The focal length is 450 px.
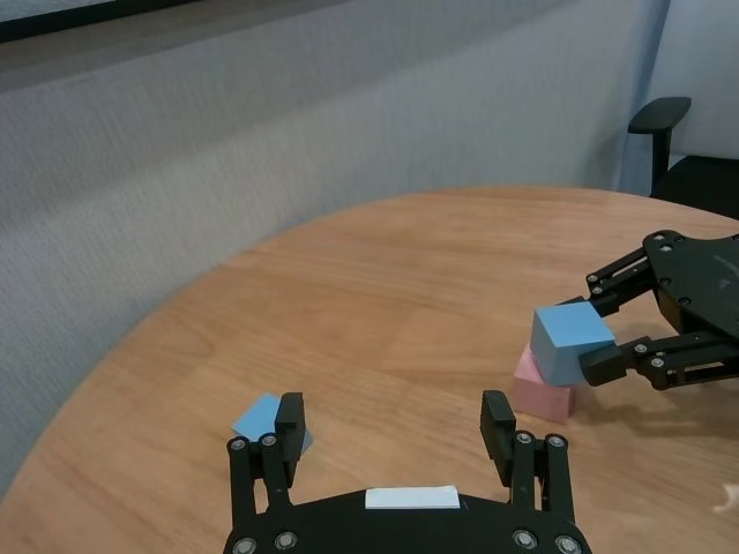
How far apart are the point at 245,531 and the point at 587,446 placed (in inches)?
8.16

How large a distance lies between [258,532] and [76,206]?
0.379 meters

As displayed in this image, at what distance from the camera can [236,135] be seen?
1.526 ft

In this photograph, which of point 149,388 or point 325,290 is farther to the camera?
point 325,290

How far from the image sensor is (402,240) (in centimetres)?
46.2

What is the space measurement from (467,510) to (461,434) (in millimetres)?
167

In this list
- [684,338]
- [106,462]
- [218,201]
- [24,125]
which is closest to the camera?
[684,338]

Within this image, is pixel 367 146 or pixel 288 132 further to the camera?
pixel 367 146

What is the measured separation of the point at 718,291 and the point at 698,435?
0.270 ft

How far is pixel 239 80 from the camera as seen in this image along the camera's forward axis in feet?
1.477

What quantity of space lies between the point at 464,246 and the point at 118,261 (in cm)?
32.7

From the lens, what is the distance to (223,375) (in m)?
0.348

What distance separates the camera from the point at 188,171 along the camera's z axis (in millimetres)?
443

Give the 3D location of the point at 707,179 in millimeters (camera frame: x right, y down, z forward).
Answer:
(816, -244, 1068)

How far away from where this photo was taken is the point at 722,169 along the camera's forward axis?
3.590 ft

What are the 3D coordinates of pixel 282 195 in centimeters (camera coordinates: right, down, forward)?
(-9.5, -10.0, 52.7)

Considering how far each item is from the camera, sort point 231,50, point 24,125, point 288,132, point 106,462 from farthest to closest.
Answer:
1. point 288,132
2. point 231,50
3. point 24,125
4. point 106,462

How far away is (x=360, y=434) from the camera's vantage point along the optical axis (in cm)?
28.0

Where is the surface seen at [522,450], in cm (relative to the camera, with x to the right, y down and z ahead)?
(4.9, 5.2, 13.8)

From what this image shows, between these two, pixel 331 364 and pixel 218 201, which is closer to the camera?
pixel 331 364

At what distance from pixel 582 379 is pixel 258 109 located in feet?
1.318

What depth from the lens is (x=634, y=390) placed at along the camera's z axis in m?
0.267

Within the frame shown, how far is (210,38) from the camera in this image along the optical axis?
419 mm
